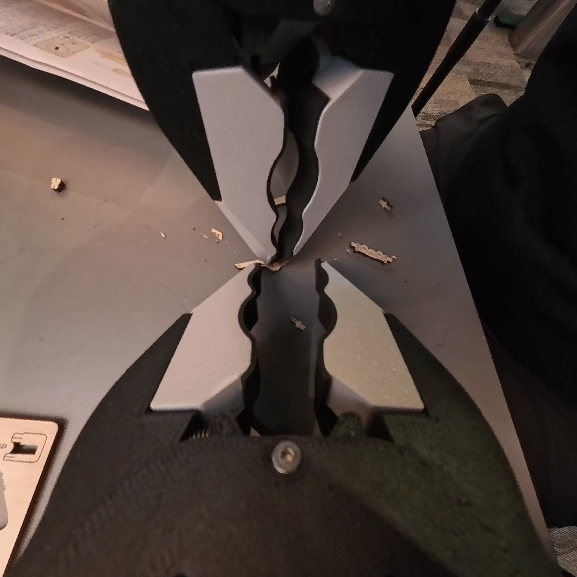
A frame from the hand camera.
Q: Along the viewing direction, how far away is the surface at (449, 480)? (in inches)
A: Its depth is about 1.9 in.
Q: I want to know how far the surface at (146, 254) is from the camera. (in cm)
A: About 14.7 cm.
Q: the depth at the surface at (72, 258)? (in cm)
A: The surface at (72, 258) sits about 13.8 cm away.
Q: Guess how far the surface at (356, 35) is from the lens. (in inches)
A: 2.6 in, roughly.
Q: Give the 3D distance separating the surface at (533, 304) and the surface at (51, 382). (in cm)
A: My estimate is 30.1 cm.
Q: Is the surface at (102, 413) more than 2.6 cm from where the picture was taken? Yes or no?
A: Yes
